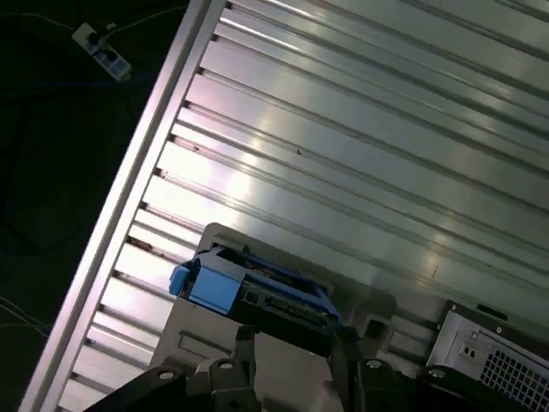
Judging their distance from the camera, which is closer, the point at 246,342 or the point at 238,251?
the point at 246,342

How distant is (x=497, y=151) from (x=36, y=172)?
1355 millimetres

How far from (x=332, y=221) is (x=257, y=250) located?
3.37 inches

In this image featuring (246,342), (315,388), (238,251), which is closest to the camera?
(246,342)

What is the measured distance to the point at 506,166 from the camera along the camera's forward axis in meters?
0.367

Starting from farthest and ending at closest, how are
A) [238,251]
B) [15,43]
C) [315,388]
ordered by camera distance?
[15,43], [315,388], [238,251]

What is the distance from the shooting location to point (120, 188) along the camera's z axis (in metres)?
0.368

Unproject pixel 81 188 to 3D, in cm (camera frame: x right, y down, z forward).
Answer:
(-67.5, -7.6, 119.2)

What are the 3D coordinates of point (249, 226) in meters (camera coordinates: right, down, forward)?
(-0.025, 0.017, 0.367)

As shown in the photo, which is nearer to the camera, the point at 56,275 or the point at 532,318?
the point at 532,318

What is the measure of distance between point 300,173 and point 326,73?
11.4 centimetres

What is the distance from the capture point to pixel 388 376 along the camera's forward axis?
4.13 inches

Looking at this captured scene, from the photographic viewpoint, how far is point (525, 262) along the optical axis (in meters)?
0.365

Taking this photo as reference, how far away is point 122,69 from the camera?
117.7cm

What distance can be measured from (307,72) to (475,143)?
19.9cm

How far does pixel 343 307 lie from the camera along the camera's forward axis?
0.359 meters

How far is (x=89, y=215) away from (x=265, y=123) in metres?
1.048

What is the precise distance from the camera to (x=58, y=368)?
365mm

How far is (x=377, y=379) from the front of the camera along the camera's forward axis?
0.103m

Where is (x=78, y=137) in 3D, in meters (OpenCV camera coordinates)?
(-0.684, -0.254, 1.191)

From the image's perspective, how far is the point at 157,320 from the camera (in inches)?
14.41

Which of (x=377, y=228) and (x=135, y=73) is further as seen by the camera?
(x=135, y=73)

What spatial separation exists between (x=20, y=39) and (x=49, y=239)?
699mm
